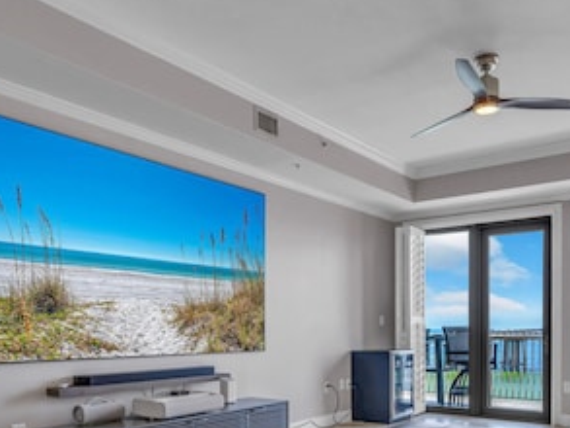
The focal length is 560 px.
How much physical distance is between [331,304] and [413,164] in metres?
1.68

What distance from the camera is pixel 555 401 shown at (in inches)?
202

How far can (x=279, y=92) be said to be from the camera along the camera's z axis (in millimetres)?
4155

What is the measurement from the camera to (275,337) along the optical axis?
5.04m

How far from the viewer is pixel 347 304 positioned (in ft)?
19.5

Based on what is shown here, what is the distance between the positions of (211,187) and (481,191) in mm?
2666

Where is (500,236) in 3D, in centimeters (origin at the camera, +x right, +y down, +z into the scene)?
(243, 26, 605)

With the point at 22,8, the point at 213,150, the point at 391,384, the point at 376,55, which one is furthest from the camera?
the point at 391,384

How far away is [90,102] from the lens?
12.0 ft

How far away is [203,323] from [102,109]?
1.67 metres

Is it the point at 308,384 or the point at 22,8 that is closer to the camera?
the point at 22,8

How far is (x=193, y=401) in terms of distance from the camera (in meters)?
3.73

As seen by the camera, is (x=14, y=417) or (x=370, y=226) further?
(x=370, y=226)

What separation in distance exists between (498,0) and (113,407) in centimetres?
325

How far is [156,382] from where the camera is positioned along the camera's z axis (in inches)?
155

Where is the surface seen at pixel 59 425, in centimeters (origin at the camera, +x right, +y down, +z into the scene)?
(-137, 131, 344)

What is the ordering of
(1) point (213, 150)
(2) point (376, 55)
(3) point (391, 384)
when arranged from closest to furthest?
(2) point (376, 55) → (1) point (213, 150) → (3) point (391, 384)

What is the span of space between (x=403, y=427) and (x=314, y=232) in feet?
9.36

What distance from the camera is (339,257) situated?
593 centimetres

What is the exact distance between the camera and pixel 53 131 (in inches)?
147

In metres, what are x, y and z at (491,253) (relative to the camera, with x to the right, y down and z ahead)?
(2.34, 0.46, 6.09)

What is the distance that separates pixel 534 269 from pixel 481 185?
1.17 meters

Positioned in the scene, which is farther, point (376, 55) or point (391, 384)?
point (391, 384)
